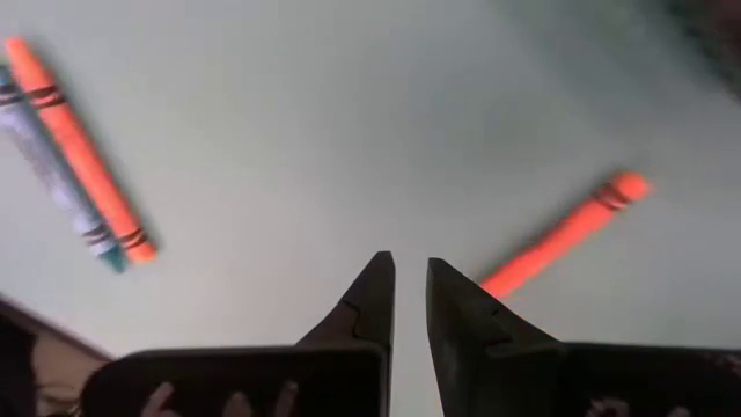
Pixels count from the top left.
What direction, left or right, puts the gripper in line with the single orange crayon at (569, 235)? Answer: right
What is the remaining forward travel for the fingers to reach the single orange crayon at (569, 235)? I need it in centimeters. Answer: 3.0
